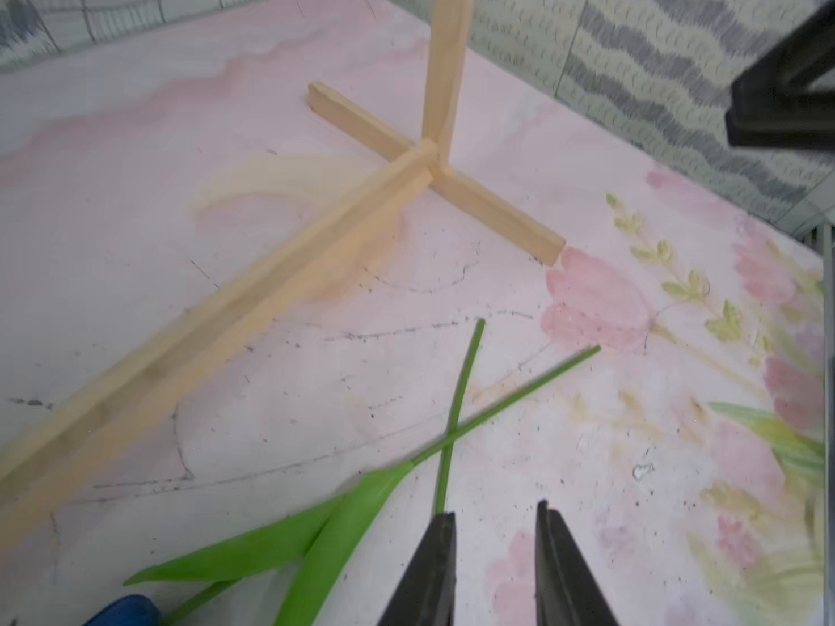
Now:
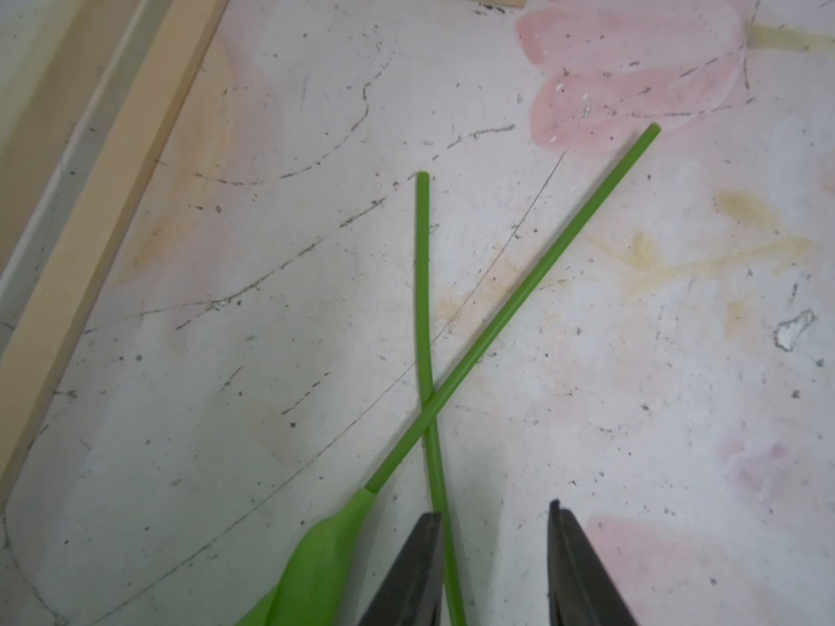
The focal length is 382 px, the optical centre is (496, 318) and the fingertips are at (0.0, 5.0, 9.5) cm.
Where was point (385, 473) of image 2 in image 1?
[416, 462]
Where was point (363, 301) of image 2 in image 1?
[432, 368]
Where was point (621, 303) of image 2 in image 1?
[563, 423]
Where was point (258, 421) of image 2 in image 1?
[353, 406]
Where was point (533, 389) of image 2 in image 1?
[507, 449]
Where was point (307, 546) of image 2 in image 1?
[365, 489]
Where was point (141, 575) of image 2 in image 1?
[251, 467]
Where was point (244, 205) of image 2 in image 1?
[384, 294]
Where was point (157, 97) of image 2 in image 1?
[368, 230]
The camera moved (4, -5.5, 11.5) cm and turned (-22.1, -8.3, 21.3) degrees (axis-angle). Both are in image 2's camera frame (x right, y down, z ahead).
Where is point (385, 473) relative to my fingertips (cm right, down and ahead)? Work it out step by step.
In image 1: (416, 462)
Lens distortion: small
Without the rotation = (416, 462) rotated by (22.1, 8.3, -21.3) degrees = (502, 318)
Disparity in y = 318 - 473 = -155 px
Pixels from centre = 318 - 318 = 0 px
Depth = (focal length * move down - pixels from centre * move ahead) / disparity = (382 * (-5.5) - 0 * 11.5) / (-155) = (-2101 - 0) / (-155) = -2101 / (-155) = 13.6 cm
Right of the camera: about -3.9 cm
Down from the camera: about 5.1 cm
Offset = (right, down, depth) - fingertips = (-3.9, 5.1, 13.6) - (0.0, 5.0, 9.5) = (-3.9, 0.1, 4.1) cm
If I closed now, would that point be between the fingertips? no
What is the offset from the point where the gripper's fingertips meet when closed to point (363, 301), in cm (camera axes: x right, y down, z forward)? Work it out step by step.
In image 1: (432, 368)
Lens distortion: small
Without the rotation = (432, 368) rotated by (22.1, 8.3, -21.3) degrees = (482, 232)
Disparity in x = 482 - 363 = 119 px
Pixels from centre = 482 - 496 = -14 px
Depth = (focal length * move right - pixels from centre * move ahead) / disparity = (382 * 4 - (-14) * 11.5) / 119 = (1528 - (-161)) / 119 = 1689 / 119 = 14.2 cm
Right of the camera = (x - centre x) * depth / focal length = (363 - 496) * 14.2 / 382 = -4.9 cm
Down from the camera = (y - centre y) * depth / focal length = (301 - 318) * 14.2 / 382 = -0.6 cm
Offset = (right, down, depth) - fingertips = (-4.9, -0.6, 14.2) - (0.0, 5.0, 9.5) = (-4.9, -5.6, 4.7) cm
If I closed now, would that point be between the fingertips? no
